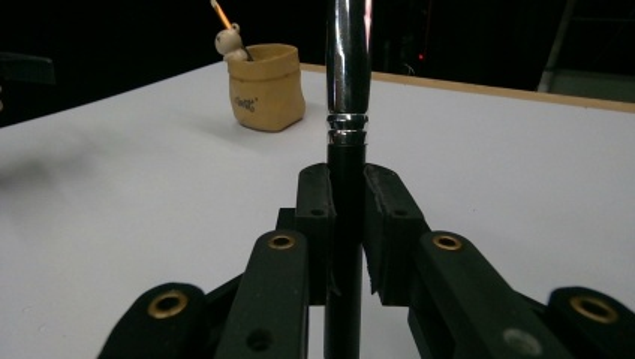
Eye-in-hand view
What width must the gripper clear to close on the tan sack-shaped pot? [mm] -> 78 mm.
